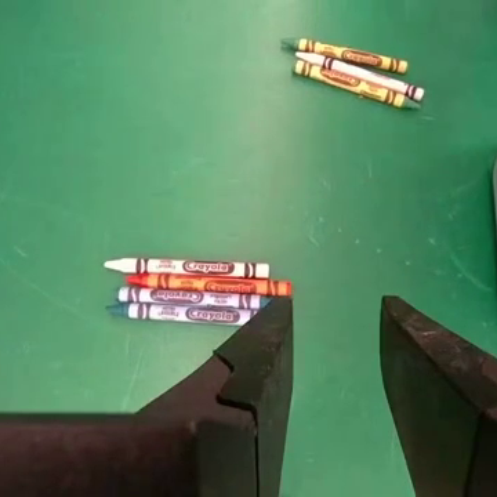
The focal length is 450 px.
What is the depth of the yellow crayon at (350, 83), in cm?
31.0
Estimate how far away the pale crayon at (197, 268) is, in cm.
25.5
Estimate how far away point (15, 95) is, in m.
0.293
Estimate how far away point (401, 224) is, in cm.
27.9
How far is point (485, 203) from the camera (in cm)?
28.9
